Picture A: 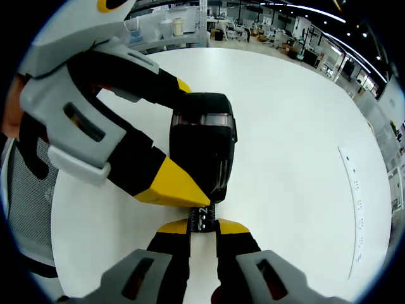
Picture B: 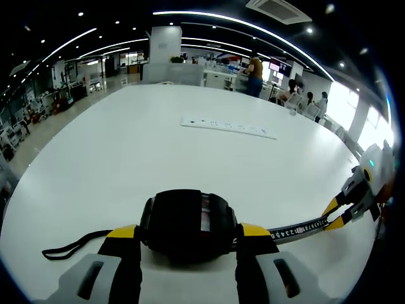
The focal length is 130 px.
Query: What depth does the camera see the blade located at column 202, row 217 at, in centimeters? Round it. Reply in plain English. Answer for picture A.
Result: About 11 cm from the camera.
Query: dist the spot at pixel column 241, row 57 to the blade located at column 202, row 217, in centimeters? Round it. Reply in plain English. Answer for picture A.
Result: Best guess: 45 cm.
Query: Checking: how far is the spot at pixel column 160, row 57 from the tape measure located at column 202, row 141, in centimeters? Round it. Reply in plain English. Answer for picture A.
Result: Straight line: 46 cm.
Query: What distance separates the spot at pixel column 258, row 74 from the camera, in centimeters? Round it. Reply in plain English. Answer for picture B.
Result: Looks like 212 cm.
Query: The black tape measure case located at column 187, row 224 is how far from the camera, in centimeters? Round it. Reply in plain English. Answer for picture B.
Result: Close to 8 cm.
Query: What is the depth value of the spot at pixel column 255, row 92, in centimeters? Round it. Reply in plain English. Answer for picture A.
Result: Maybe 23 cm.
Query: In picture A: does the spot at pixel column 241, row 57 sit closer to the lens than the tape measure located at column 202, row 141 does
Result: No.
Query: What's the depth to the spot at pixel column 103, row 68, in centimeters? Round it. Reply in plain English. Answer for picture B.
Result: Approximately 372 cm.
